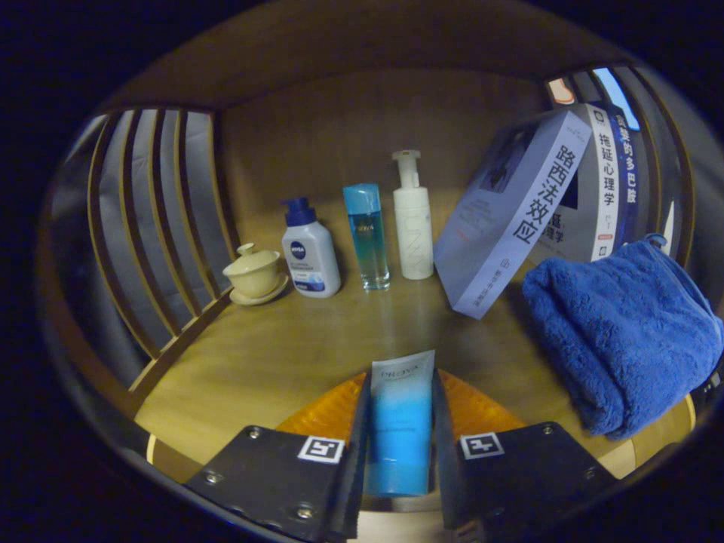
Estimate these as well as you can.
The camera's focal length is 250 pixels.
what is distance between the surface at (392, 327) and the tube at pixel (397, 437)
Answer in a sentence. A straight line from the surface at (392, 327) to the tube at pixel (397, 437) would be 0.149 metres long.
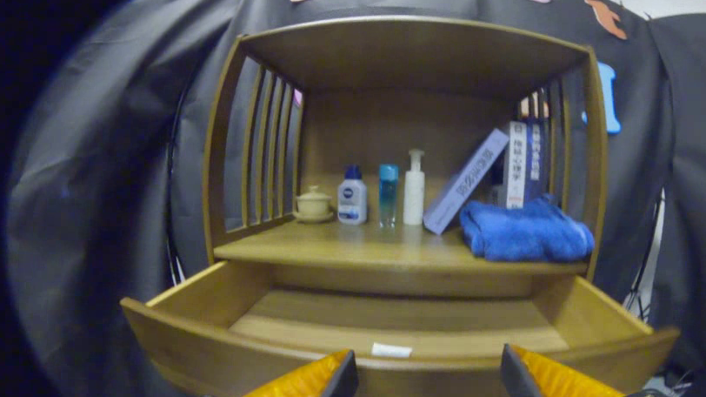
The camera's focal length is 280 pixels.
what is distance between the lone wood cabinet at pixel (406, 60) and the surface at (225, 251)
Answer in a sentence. A straight line from the lone wood cabinet at pixel (406, 60) to the surface at (225, 251) would be 0.477 metres long.
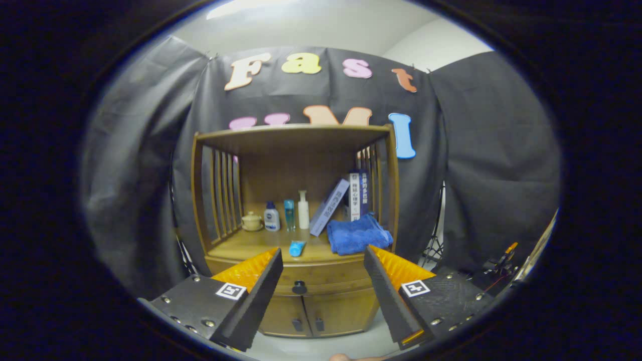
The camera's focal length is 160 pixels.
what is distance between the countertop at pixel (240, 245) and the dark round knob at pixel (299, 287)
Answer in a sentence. A straight line from the countertop at pixel (240, 245) to the dark round knob at pixel (299, 287) would be 0.246 metres long.
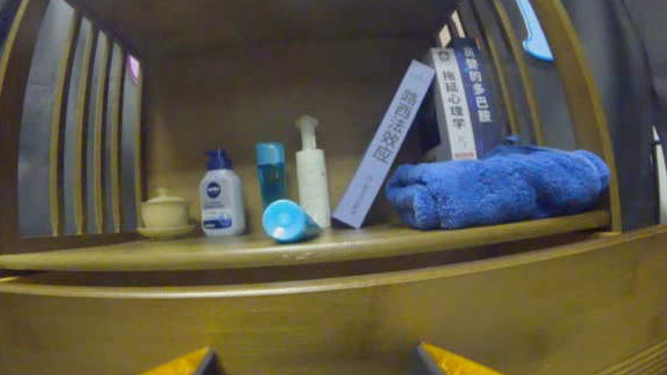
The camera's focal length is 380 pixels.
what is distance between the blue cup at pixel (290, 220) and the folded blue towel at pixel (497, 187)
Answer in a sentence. A straight line from the blue cup at pixel (290, 220) to the folded blue towel at pixel (497, 187) would be 0.154 metres long.
